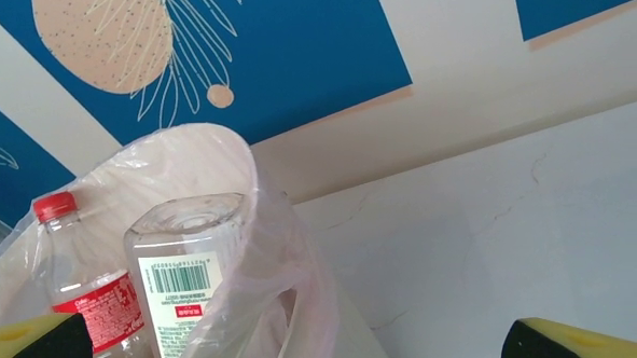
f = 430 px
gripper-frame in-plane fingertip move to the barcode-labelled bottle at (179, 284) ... 5.2 cm to the left and 5.2 cm down.
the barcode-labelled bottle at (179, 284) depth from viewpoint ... 19.0 cm.
